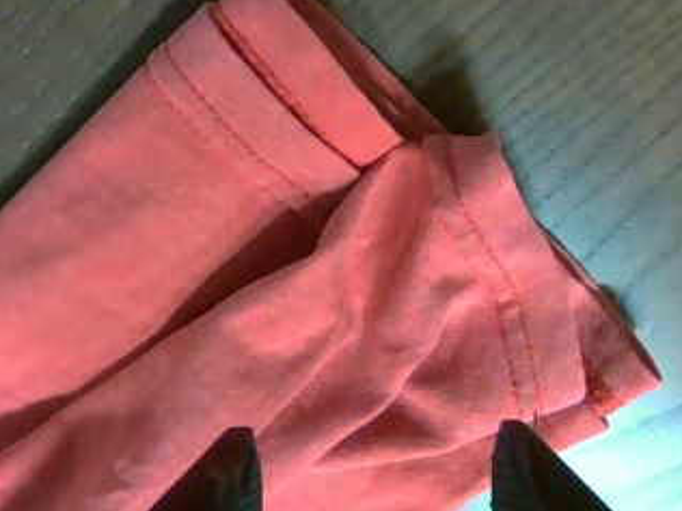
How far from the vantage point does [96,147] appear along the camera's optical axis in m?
0.164

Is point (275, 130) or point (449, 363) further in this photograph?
point (449, 363)

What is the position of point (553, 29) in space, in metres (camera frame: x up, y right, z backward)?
(0.052, 0.049, -0.158)

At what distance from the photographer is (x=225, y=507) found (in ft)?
0.248

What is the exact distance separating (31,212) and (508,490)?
13.4cm

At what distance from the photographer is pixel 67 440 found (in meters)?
0.199

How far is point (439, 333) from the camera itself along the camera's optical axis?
17.7 cm

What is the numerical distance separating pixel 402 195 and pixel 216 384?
66mm

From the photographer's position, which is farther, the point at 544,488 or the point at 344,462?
the point at 344,462

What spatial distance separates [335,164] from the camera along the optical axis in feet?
0.530

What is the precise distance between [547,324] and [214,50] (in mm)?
103

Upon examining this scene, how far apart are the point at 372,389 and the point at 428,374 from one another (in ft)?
0.051

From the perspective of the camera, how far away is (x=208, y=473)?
79 millimetres

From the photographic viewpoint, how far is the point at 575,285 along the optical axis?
0.601 feet

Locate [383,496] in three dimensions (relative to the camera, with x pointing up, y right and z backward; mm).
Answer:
(-71, 13, -210)

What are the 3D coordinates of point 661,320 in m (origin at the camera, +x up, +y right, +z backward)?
(-0.018, 0.091, -0.196)

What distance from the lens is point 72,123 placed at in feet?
0.548

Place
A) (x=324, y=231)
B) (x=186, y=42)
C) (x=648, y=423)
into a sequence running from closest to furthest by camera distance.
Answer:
(x=186, y=42)
(x=324, y=231)
(x=648, y=423)

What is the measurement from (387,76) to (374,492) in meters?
0.121

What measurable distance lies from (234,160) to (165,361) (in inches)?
2.22

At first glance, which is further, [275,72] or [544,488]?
[275,72]

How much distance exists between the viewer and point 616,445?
0.717 ft

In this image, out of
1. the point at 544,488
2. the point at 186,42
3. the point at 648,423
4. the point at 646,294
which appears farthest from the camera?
the point at 648,423
